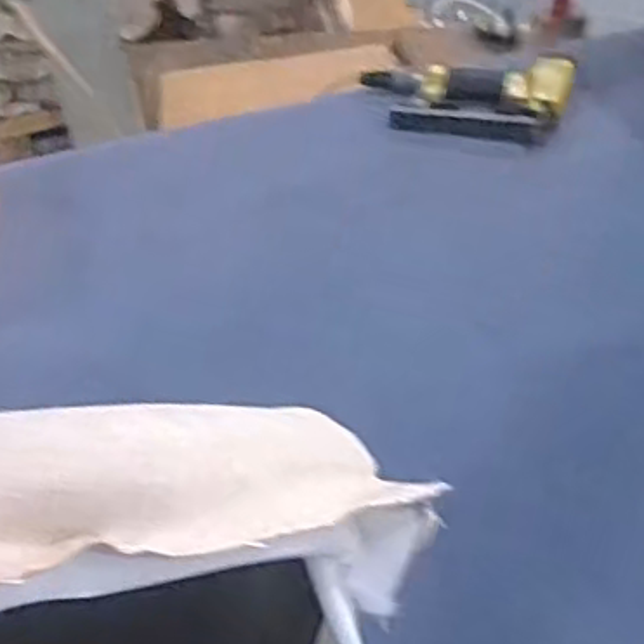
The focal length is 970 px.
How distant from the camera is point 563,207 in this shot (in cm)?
105.7

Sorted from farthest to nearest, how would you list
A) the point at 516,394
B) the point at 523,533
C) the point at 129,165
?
1. the point at 129,165
2. the point at 516,394
3. the point at 523,533

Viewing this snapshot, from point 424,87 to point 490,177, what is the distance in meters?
0.180

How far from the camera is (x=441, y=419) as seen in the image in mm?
824

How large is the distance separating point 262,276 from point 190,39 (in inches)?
60.42

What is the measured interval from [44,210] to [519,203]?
0.506 meters

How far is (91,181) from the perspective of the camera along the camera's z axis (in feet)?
3.527

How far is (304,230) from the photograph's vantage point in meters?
1.053

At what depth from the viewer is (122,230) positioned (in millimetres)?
1039

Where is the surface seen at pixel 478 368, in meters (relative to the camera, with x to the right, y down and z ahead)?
(0.143, 0.044, 0.891)

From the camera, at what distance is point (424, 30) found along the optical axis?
7.872ft

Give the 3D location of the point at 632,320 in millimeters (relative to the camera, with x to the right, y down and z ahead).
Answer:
(305, 0, 964)

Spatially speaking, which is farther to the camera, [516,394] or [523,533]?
[516,394]

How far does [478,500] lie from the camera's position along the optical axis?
0.751 metres

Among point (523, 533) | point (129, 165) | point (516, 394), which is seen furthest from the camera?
point (129, 165)

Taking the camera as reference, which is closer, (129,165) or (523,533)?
(523,533)

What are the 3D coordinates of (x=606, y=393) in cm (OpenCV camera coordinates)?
(25.3, 6.5, 86.5)

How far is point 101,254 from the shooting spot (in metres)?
1.013

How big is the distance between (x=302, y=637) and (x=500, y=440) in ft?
1.050

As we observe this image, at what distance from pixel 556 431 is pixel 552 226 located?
0.298 meters

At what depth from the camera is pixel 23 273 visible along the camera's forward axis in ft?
3.242

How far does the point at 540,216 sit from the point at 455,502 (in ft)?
1.359
